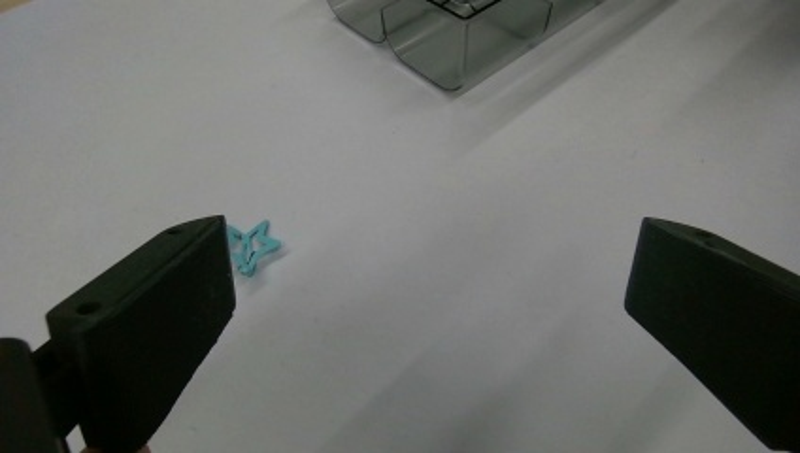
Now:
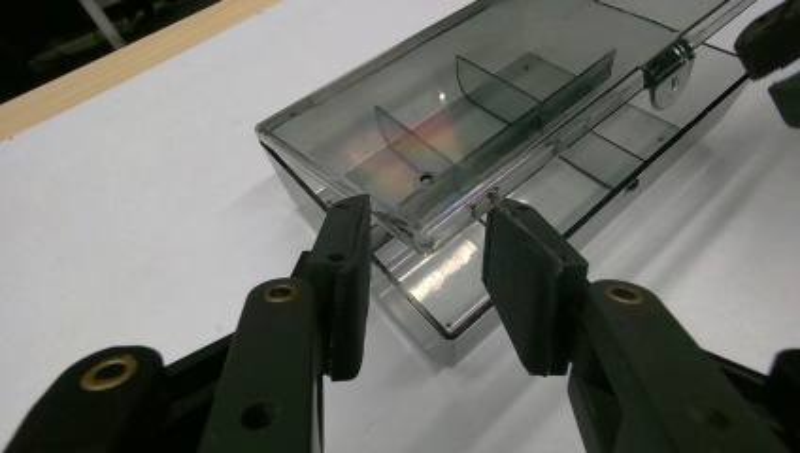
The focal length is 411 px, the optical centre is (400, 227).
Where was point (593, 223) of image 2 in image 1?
out of view
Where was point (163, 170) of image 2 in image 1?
[215, 0]
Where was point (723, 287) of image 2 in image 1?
[670, 47]
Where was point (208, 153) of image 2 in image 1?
out of view
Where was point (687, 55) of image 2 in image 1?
out of view
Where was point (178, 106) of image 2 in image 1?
out of view
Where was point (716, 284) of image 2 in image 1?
[664, 45]
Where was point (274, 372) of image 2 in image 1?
on the gripper
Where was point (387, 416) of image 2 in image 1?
[412, 125]
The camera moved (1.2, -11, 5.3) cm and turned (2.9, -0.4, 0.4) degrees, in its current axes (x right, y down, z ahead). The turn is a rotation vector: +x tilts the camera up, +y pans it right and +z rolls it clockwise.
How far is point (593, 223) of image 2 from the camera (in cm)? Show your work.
In image 1: out of view, so can't triangulate
Estimated depth ≈ 14.8 cm
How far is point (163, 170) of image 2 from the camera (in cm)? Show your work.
In image 1: (215, 0)
Lens distortion: small
Corrected for the turn = (215, 0) rotated by (-2.9, 0.4, -0.4) degrees = (222, 28)
Parallax in y = 28 - 170 = -142 px
Pixels from centre = 28 - 227 = -199 px
Depth = (focal length * move down - pixels from centre * move ahead) / parallax = (411 * (-11) - (-199) * 5.3) / (-142) = (-4521 - (-1054.7)) / (-142) = -3466.3 / (-142) = 24.4 cm
